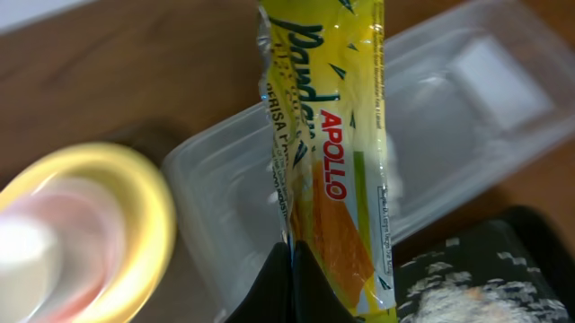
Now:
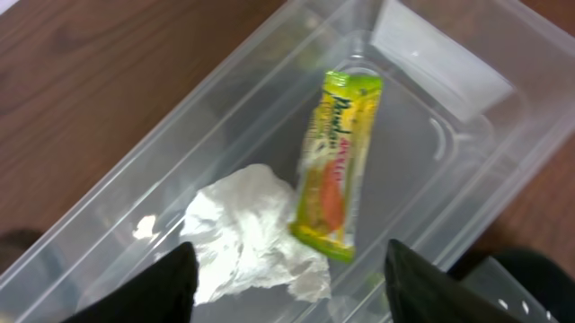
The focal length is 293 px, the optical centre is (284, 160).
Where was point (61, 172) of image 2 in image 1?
[205, 89]
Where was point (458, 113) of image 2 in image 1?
[503, 127]
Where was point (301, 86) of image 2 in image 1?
[399, 81]
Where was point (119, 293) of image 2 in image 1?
on the gripper
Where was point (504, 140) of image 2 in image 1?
[528, 155]
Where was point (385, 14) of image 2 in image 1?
[477, 49]
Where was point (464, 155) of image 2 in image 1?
[499, 158]
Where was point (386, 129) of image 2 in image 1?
[450, 127]
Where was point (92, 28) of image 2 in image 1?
out of view
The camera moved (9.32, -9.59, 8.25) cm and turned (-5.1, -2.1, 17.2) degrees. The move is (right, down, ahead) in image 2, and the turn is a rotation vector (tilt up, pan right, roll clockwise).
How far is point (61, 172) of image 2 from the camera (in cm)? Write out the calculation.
Same point in image 1: (205, 89)
Lens distortion: small
Without the rotation = (205, 89) rotated by (5.1, 2.1, -17.2) degrees = (193, 88)
Disparity in x = 193 − 61 = 132 px
Pixels from centre = 193 − 284 = -91 px
Depth = (focal length × move right − pixels from centre × move ahead) ÷ disparity = (293 × 9.32 − (-91) × 8.25) ÷ 132 = (2730.76 − (-750.75)) ÷ 132 = 3481.51 ÷ 132 = 26.4 cm
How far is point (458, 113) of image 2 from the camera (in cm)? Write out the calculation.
Same point in image 1: (503, 127)
Lens distortion: small
Without the rotation = (503, 127) rotated by (5.1, 2.1, -17.2) degrees = (501, 30)
Disparity in y = 30 − 113 = -83 px
Pixels from centre = 30 − 160 = -130 px
Depth = (focal length × move down − pixels from centre × move ahead) ÷ disparity = (293 × (-9.59) − (-130) × 8.25) ÷ (-83) = (-2809.87 − (-1072.5)) ÷ (-83) = -1737.37 ÷ (-83) = 20.9 cm
